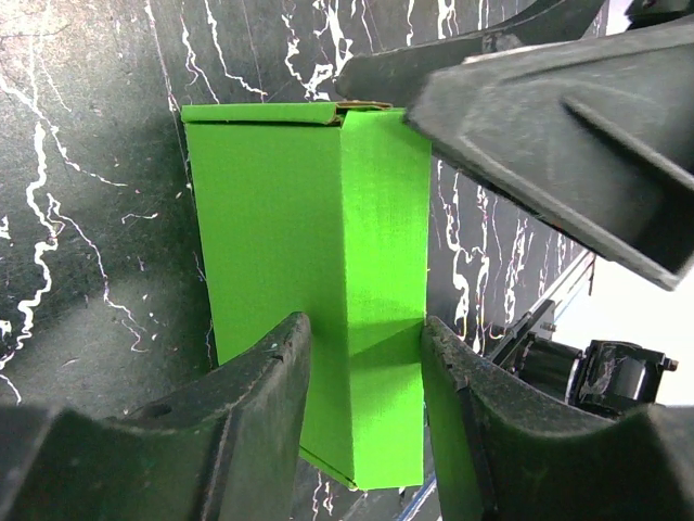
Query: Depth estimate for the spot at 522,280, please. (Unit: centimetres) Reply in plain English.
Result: That's 49.4 cm.
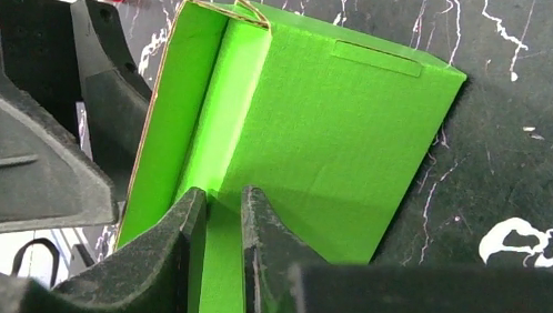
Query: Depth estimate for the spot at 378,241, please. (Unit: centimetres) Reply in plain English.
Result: That's 19.3 cm.
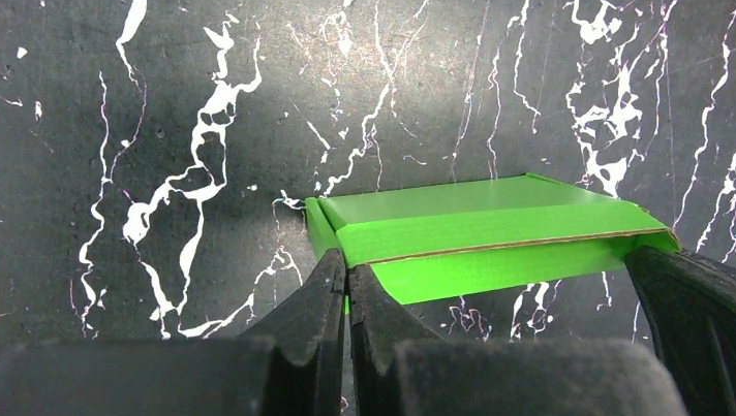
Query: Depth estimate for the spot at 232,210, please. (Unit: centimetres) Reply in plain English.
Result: That's 22.0 cm.
